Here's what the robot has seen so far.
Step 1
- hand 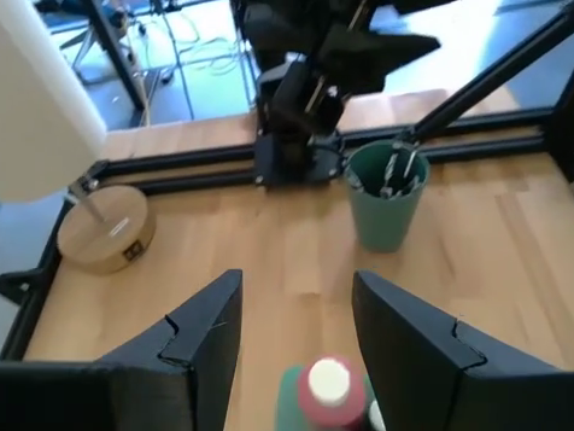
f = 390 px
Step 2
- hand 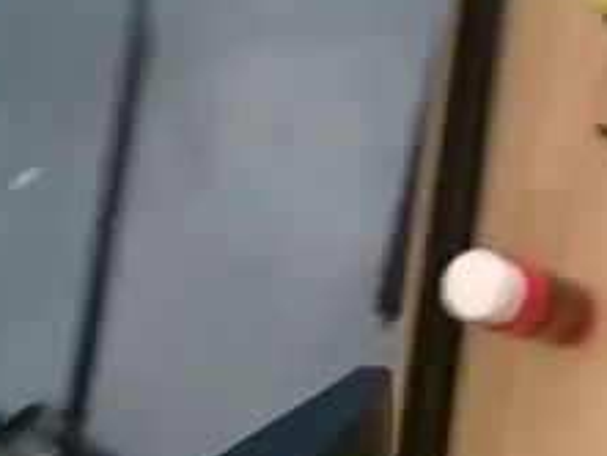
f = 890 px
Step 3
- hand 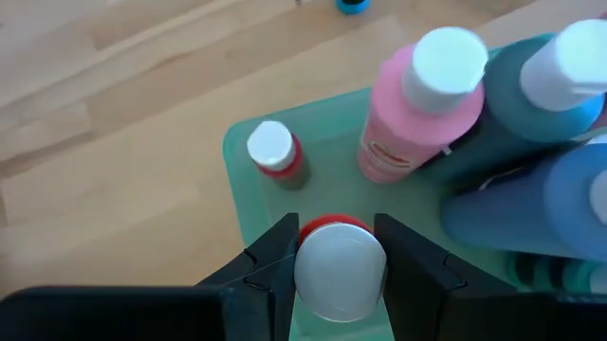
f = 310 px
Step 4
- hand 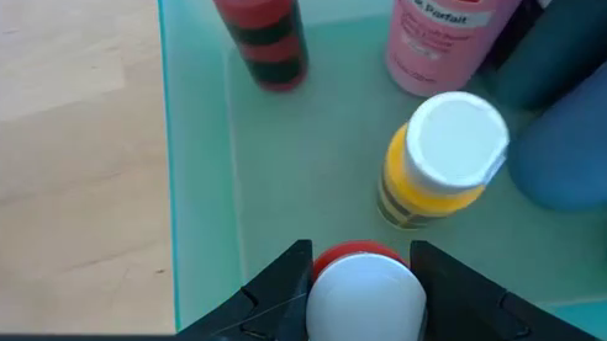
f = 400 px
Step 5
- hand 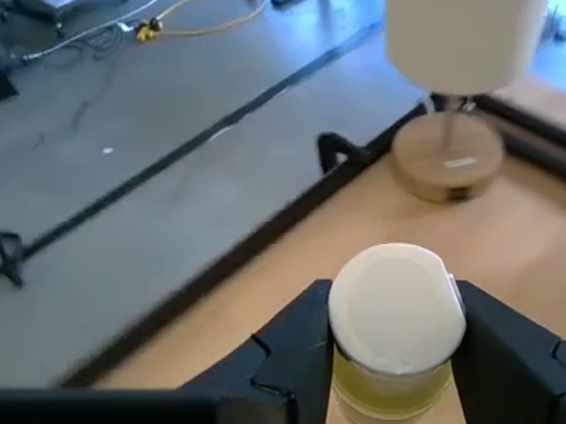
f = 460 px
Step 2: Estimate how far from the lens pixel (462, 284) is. 13.4 in
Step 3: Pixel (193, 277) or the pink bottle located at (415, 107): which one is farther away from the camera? Pixel (193, 277)
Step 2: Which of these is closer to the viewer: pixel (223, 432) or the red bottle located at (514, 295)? The red bottle located at (514, 295)
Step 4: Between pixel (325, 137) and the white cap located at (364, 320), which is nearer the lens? The white cap located at (364, 320)
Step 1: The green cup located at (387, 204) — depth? 16.0 in
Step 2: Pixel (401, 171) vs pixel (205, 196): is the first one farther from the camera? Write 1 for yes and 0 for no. 0
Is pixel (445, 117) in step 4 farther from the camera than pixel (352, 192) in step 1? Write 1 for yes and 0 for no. 0
